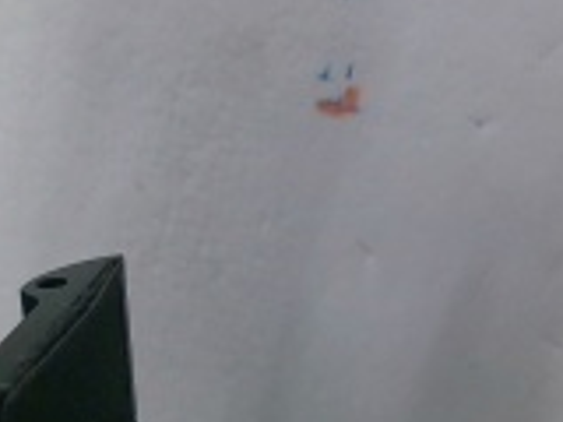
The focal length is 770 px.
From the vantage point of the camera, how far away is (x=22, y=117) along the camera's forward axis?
173 mm

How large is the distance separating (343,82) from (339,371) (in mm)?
63

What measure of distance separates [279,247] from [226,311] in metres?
0.019

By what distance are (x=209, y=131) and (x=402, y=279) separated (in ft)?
0.170

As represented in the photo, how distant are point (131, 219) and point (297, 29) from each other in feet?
0.180

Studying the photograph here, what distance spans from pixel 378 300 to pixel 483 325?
0.076 feet

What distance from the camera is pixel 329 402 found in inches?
6.69

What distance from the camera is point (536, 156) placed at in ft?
0.499

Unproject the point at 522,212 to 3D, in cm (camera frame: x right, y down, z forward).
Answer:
(4.9, 0.0, 15.5)

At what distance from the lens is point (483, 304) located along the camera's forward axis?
0.523 feet

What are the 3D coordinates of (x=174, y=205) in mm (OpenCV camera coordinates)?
(-23, -1, 170)

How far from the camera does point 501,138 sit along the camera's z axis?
153mm

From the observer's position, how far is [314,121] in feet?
0.525

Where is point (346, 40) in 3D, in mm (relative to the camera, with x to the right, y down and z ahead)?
(13, -34, 156)

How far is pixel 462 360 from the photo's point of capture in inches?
6.39

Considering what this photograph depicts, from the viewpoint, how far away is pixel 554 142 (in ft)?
0.496

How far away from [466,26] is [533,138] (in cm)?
2.6

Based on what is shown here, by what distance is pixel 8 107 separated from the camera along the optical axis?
0.569 ft
